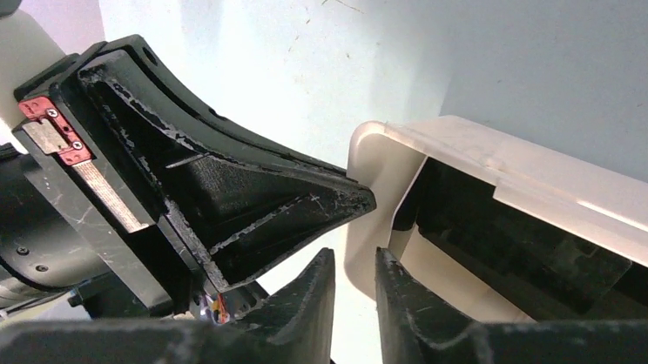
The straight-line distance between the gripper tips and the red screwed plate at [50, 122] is 4.1 in.
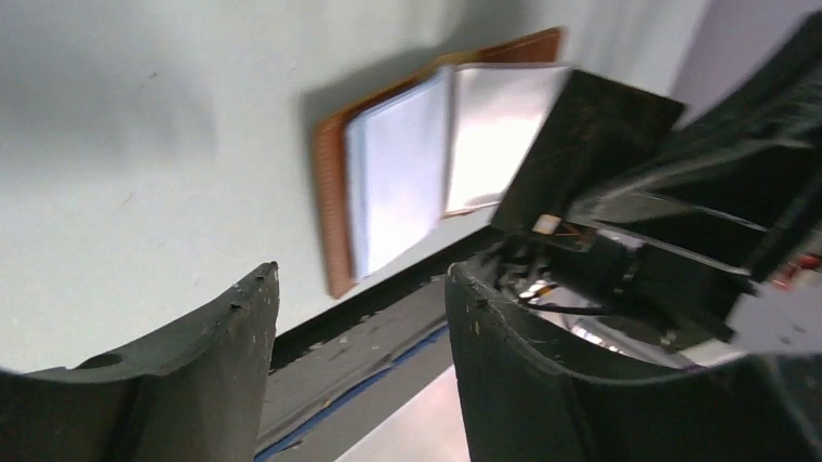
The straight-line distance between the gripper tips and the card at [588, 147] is 5.2 in.
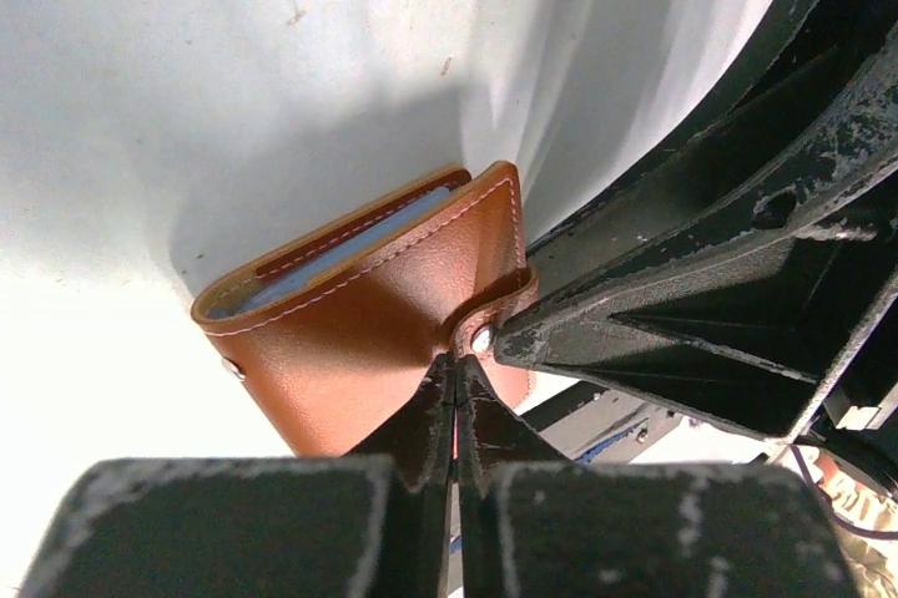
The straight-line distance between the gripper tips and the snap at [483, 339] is 0.4 in.
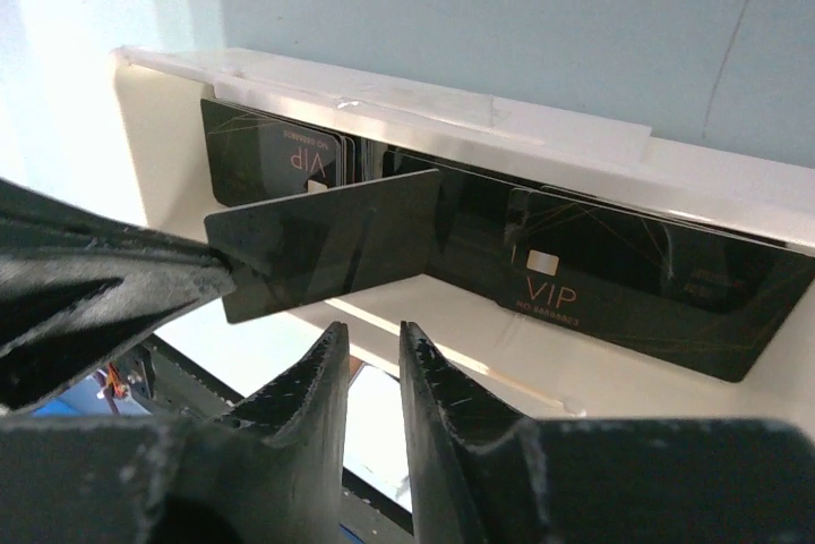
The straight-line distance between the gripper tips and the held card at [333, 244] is 1.9 in.
